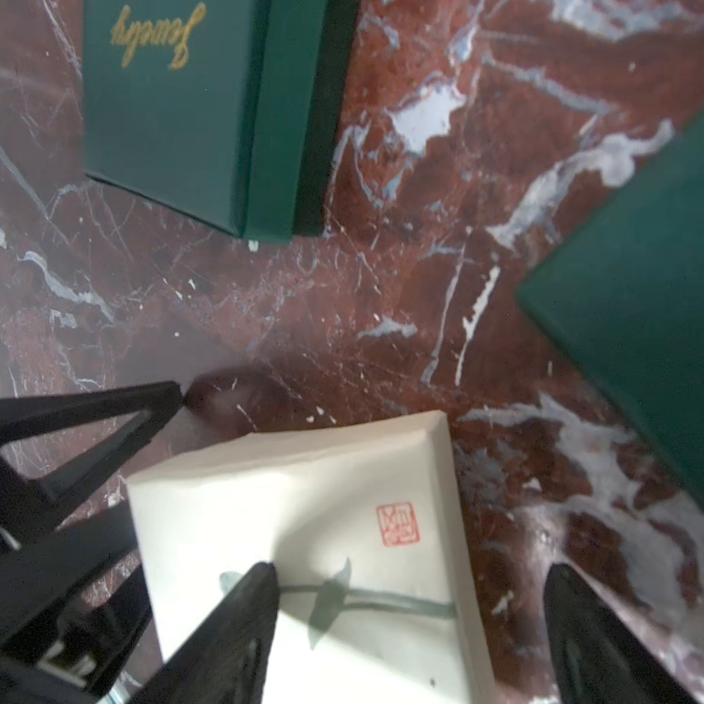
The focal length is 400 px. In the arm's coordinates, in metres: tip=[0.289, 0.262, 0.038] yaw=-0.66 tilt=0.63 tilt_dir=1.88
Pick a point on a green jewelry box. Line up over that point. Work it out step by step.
Green jewelry box: pixel (175, 116)
Going straight down, the gripper lands at: (409, 580)
Offset right in the picture ≈ -0.070 m
Offset up in the picture ≈ 0.109 m
Picture right, in the arm's axes = (cos(yaw), sin(yaw)) = (cos(-0.66), sin(-0.66)) = (0.790, -0.613)
Picture up, in the arm's axes = (-sin(yaw), cos(yaw)) = (0.613, 0.790)
Move = offset right × picture right + offset up × picture up = -0.070 × (0.790, -0.613) + 0.109 × (0.613, 0.790) = (0.012, 0.129) m
Goal = tip + move = (0.289, 0.262) + (0.012, 0.129) = (0.301, 0.391) m
Distance to move = √(0.012² + 0.129²) = 0.130 m
Lined up already (within 0.02 m)? 0.130 ≥ 0.02, so no
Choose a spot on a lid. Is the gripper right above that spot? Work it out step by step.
Lid: pixel (321, 506)
Going straight down, the gripper lands at: (409, 580)
Offset right in the picture ≈ -0.017 m
Offset up in the picture ≈ 0.017 m
Picture right, in the arm's axes = (cos(yaw), sin(yaw)) = (cos(-0.66), sin(-0.66)) = (0.790, -0.613)
Picture up, in the arm's axes = (-sin(yaw), cos(yaw)) = (0.613, 0.790)
Move = offset right × picture right + offset up × picture up = -0.017 × (0.790, -0.613) + 0.017 × (0.613, 0.790) = (-0.003, 0.024) m
Goal = tip + move = (0.289, 0.262) + (-0.003, 0.024) = (0.286, 0.286) m
Distance to move = √((-0.003)² + 0.024²) = 0.024 m
Lined up (within 0.02 m)? 0.024 ≥ 0.02, so no
